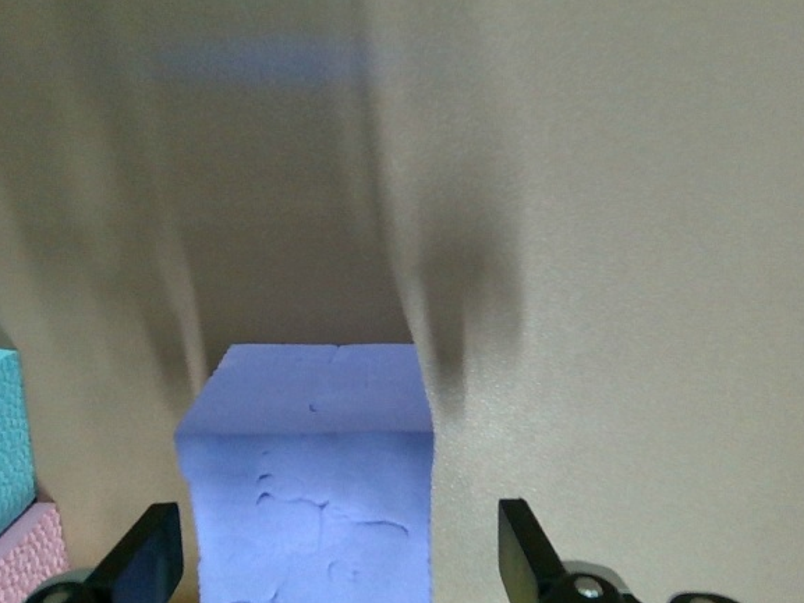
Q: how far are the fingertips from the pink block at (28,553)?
around 11.7 centimetres
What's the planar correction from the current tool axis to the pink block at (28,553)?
11.1 centimetres to the left / 2.8 centimetres down
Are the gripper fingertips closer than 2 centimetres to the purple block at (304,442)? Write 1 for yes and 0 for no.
0
